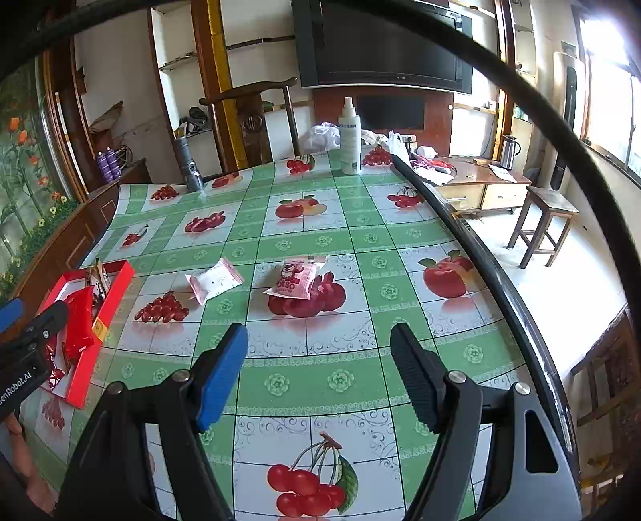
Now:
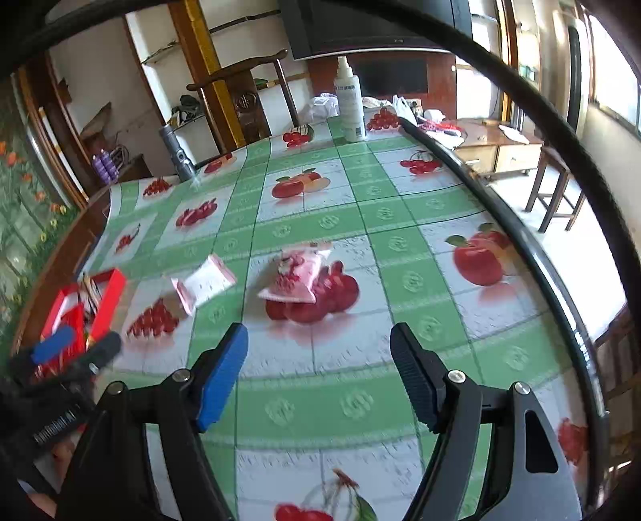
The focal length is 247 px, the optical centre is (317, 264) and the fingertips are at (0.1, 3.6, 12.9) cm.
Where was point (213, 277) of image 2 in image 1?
[223, 276]
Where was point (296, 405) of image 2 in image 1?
[291, 379]
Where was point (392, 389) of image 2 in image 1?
[370, 370]
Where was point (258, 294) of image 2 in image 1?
[263, 291]
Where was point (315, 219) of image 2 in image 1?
[312, 238]
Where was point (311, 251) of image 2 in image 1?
[309, 262]
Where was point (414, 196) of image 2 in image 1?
[396, 225]
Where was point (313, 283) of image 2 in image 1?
[309, 286]
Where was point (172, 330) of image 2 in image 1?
[181, 318]
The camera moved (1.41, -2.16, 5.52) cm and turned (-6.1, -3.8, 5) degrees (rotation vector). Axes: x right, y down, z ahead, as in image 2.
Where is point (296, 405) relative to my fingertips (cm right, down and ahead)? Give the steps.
Same point in image 1: (291, 379)
Lens distortion: too large to triangulate
Estimated depth: about 16.2 cm
Right of the camera: about -1.6 cm
Down from the camera: about 10.4 cm
Offset = (right, down, depth) - fingertips = (-1.6, 10.4, 16.2) - (0.1, 3.6, 12.9) = (-1.7, 6.8, 3.3) cm
Between the fingers? no
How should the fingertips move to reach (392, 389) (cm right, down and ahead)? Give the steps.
Same point in image 1: (370, 370)
Lens distortion: too large to triangulate
Estimated depth: about 15.5 cm
Right of the camera: about 5.4 cm
Down from the camera: about 8.9 cm
Offset = (right, down, depth) - fingertips = (5.4, 8.9, 15.5) - (0.1, 3.6, 12.9) = (5.3, 5.3, 2.6) cm
Between the fingers? no
